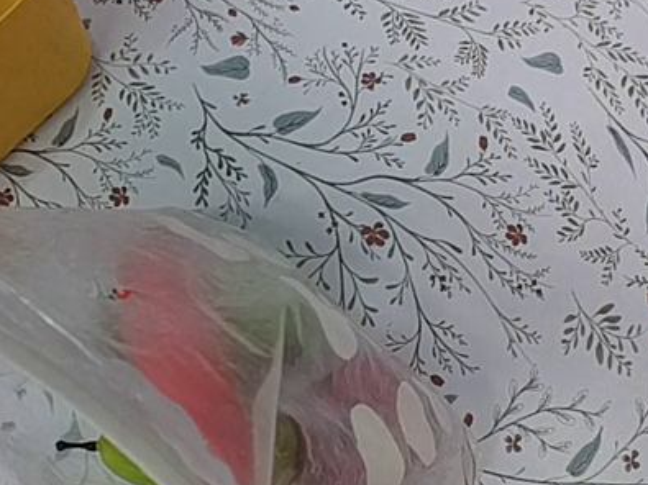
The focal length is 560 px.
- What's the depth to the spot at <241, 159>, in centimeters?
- The spot at <241, 159> sits about 34.8 cm away.
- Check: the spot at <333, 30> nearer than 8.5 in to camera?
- No.
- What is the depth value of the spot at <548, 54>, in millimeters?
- 372 mm, roughly.
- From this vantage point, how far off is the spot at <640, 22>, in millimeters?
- That's 384 mm.
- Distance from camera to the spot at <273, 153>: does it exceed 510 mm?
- No.
